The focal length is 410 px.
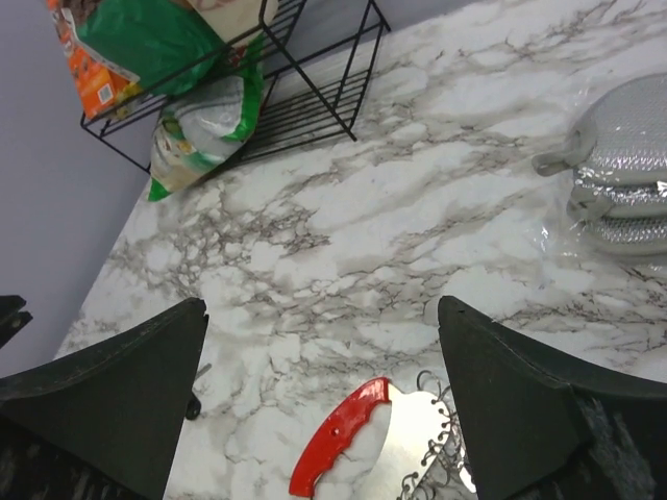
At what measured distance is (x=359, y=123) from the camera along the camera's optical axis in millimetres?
507

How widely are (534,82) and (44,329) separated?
2.773 ft

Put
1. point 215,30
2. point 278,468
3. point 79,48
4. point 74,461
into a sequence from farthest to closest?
point 79,48 > point 215,30 > point 278,468 > point 74,461

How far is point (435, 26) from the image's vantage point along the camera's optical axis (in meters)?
0.51

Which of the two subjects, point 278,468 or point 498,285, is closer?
point 498,285

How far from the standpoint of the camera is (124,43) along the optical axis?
18.18 inches

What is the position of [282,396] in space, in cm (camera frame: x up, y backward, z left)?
(-13.4, -38.0, 5.0)

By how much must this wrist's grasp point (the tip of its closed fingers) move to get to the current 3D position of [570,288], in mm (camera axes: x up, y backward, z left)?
(-5, -129, -166)

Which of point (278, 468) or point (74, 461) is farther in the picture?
point (278, 468)

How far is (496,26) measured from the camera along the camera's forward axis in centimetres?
44.3

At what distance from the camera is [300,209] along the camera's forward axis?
19.46 inches

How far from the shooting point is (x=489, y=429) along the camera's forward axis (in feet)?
0.33

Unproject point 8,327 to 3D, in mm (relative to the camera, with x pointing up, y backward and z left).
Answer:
(-86, -460, 373)

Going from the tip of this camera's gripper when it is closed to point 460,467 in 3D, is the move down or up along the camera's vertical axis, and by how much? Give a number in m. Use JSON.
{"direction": "down", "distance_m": 0.122}

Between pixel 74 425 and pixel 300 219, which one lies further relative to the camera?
pixel 300 219

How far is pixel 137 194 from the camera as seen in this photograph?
2.797 ft

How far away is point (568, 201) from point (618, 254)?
4.7 cm

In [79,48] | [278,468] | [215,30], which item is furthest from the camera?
[79,48]

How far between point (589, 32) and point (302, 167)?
13.07 inches

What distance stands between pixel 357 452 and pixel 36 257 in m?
0.70

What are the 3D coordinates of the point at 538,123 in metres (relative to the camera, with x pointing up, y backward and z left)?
(0.112, -0.354, -0.176)

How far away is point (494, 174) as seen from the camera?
1.170 ft

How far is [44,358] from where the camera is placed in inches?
28.63

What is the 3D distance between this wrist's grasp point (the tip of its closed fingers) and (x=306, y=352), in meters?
0.25

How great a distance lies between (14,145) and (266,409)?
666mm

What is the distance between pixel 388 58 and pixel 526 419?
54.2cm

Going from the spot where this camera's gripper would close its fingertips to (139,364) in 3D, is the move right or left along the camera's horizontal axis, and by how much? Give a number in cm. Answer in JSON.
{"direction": "left", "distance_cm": 4.2}
